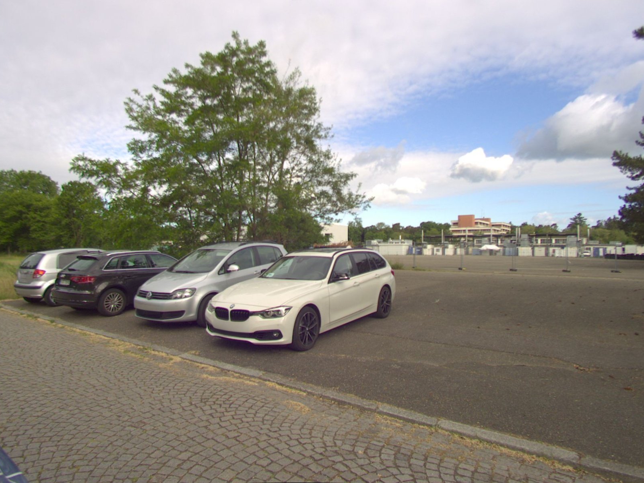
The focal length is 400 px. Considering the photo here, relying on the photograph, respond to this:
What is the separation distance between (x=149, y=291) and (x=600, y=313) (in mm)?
8793

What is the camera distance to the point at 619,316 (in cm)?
802

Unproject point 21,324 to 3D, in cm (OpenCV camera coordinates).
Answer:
(-612, 164, 787)

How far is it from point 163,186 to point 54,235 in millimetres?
51610

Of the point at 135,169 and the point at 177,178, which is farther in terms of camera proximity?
the point at 135,169

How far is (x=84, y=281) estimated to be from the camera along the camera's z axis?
8378 millimetres

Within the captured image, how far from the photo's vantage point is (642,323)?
24.4 feet

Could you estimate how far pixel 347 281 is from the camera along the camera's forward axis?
6997 mm

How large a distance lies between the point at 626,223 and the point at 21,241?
8405 centimetres

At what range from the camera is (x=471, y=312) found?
863cm

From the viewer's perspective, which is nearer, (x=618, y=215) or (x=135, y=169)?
(x=135, y=169)

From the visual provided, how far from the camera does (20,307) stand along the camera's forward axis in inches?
399

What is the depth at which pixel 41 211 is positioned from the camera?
212 feet

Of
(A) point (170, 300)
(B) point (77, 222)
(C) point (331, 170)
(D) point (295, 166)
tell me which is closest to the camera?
(A) point (170, 300)

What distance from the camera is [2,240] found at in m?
63.4

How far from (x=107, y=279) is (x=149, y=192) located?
7.75 metres

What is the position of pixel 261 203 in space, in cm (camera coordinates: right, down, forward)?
(-208, -127, 1357)

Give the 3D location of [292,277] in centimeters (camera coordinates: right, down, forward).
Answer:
(-49, 58, 657)

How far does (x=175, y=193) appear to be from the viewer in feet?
50.2

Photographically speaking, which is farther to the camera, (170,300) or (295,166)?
(295,166)

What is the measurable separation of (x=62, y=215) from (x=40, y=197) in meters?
12.6

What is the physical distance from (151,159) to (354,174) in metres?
10.0

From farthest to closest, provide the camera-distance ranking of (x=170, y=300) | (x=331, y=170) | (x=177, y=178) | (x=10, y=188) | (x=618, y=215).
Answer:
1. (x=10, y=188)
2. (x=618, y=215)
3. (x=331, y=170)
4. (x=177, y=178)
5. (x=170, y=300)
